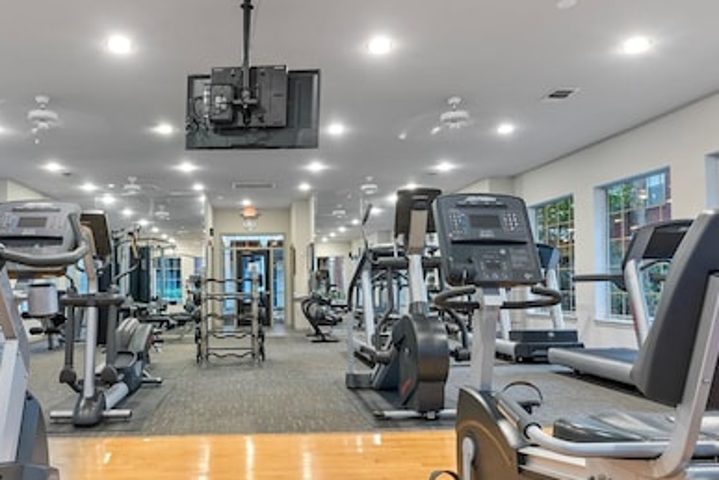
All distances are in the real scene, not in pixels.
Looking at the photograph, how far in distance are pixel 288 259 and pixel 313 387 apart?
723 cm

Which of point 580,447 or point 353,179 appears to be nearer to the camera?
point 580,447

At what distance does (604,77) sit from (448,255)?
4.24 m

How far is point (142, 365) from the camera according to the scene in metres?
5.11

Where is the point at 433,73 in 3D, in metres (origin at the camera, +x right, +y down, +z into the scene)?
(0.64, -1.54, 5.29)

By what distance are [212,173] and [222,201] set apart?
3097 millimetres

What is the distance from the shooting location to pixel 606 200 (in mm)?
8469

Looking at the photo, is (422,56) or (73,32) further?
(422,56)

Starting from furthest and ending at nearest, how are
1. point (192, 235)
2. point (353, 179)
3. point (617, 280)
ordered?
1. point (192, 235)
2. point (353, 179)
3. point (617, 280)

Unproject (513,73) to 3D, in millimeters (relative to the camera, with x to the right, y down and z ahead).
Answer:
(1387, -1543, 5443)

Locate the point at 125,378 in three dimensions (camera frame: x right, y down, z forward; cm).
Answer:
(-218, 129, 463)

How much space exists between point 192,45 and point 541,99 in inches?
150

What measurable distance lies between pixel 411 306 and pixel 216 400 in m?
1.90

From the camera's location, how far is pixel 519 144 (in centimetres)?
812

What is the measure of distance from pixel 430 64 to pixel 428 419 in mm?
3074

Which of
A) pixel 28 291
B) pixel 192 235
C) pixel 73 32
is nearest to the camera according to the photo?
pixel 28 291

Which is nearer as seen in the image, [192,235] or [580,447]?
[580,447]

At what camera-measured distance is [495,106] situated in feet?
21.1

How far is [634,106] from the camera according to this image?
668 centimetres

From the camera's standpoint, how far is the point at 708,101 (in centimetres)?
648

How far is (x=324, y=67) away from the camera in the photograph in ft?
16.1

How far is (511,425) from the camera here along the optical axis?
6.14ft

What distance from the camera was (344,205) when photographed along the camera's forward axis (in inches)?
523
